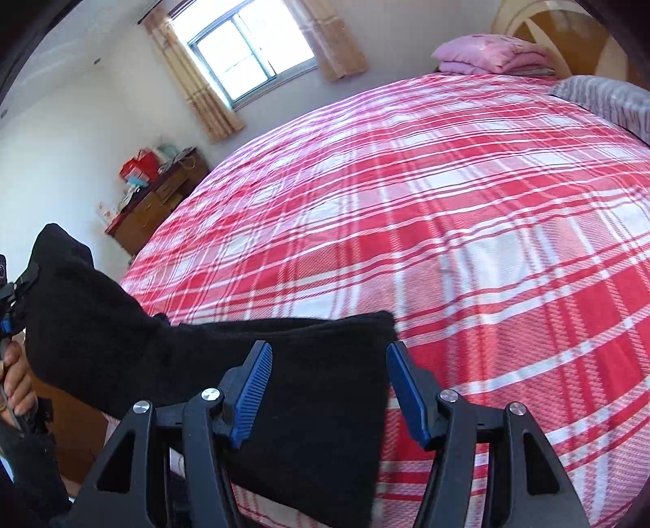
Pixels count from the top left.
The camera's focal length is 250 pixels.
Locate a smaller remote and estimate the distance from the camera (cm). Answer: I'd need a view that shows the smaller remote, and this one doesn't.
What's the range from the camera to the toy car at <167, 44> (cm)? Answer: The camera can't see the toy car from here.
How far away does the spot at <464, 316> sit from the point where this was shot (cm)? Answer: About 14.2 centimetres
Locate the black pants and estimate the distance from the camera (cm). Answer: <309, 366>, 15.3 centimetres
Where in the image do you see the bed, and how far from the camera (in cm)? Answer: <488, 203>, 19.8 centimetres
